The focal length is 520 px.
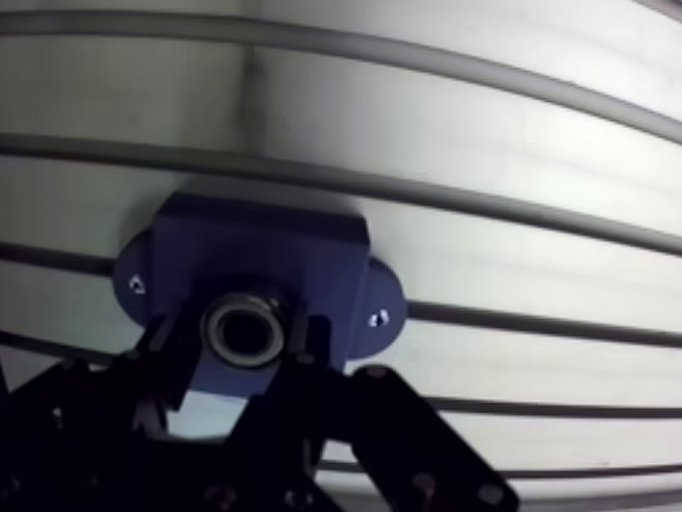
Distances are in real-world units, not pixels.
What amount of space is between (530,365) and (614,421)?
0.078 meters

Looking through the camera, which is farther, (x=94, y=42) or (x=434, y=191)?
(x=434, y=191)

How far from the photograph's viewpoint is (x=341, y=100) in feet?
0.586

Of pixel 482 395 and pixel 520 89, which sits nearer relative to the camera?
pixel 520 89

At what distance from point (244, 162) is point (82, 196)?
6.9 cm

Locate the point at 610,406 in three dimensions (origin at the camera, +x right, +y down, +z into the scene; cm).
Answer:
(14.6, 8.0, 24.6)

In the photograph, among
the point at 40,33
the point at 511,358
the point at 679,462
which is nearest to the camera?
the point at 40,33

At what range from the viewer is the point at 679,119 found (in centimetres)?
18.0

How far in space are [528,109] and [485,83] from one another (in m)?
0.019

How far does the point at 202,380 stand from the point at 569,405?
0.182 meters

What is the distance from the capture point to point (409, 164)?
7.44 inches

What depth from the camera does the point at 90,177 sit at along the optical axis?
189mm

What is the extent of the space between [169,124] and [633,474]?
0.330 m

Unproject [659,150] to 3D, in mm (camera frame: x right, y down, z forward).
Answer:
(133, -45, 186)

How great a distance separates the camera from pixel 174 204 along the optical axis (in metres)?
0.180

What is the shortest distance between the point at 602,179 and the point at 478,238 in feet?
0.192

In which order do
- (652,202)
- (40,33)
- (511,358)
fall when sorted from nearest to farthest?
1. (40,33)
2. (652,202)
3. (511,358)

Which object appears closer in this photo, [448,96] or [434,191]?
[448,96]

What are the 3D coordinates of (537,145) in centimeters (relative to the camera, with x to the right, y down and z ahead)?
(7.5, -4.3, 18.6)

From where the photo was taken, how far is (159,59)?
170 mm

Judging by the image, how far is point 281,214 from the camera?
0.187 meters

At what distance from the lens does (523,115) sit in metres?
0.181

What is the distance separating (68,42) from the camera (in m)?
0.164
